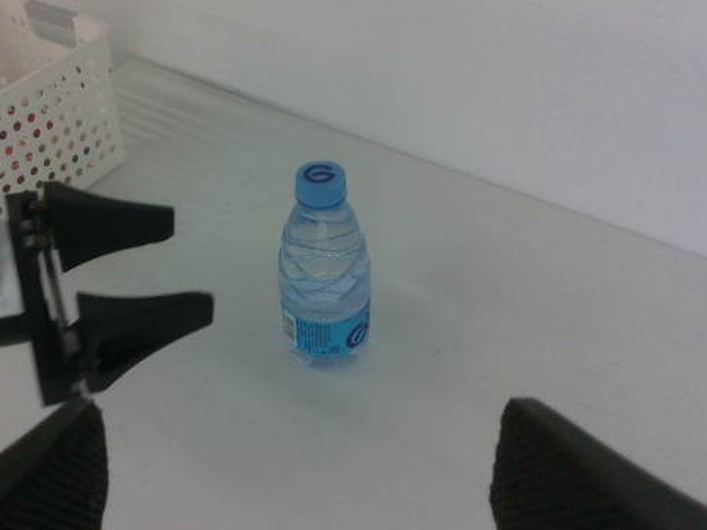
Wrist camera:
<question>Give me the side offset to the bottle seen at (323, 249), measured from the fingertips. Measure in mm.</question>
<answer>right 28</answer>
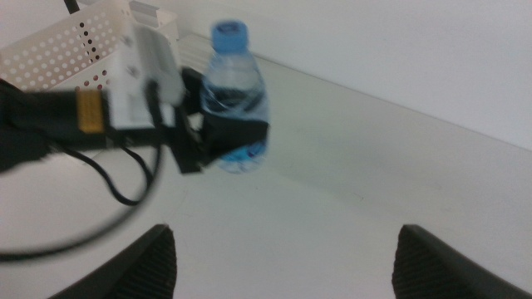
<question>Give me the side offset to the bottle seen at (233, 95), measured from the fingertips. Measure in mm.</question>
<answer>left 36</answer>
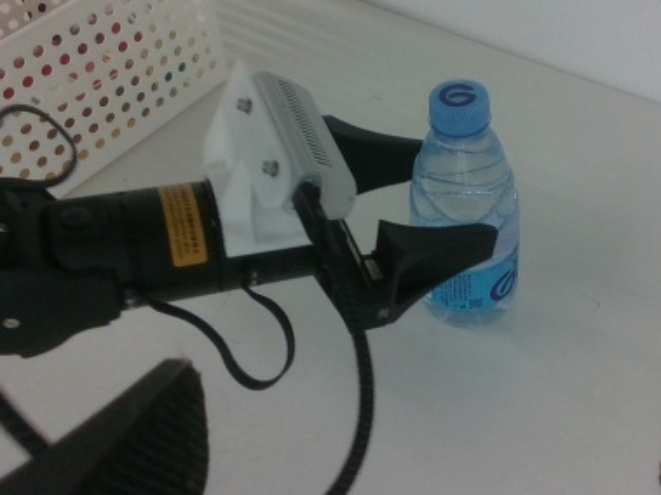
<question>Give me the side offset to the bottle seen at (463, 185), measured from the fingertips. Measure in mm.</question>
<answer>right 28</answer>
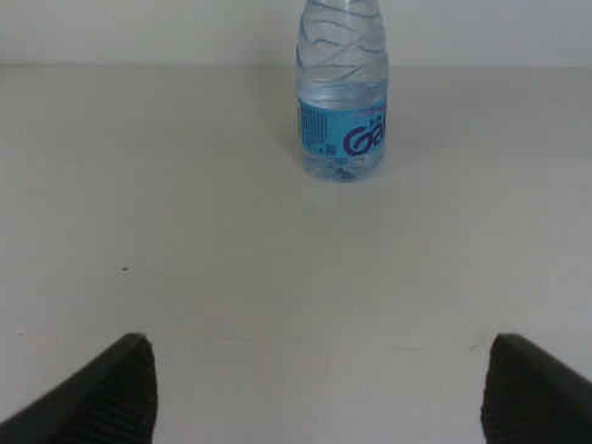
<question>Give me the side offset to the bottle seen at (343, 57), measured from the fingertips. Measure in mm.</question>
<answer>right 27</answer>
